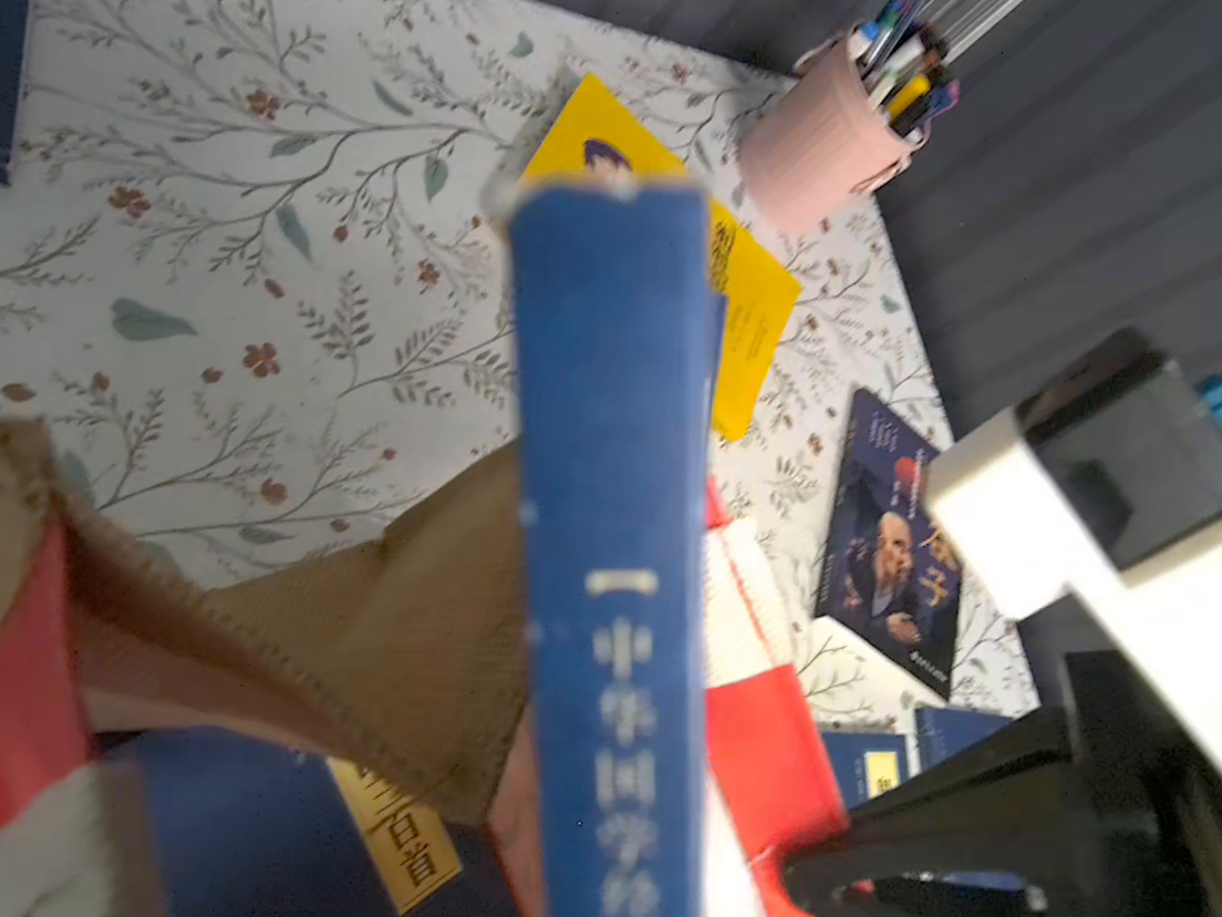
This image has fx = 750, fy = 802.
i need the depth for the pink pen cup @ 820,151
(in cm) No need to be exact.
56
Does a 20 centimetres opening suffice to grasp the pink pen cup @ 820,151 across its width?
Yes.
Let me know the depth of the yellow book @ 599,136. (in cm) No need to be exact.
50
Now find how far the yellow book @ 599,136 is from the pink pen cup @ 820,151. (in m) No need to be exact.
0.18
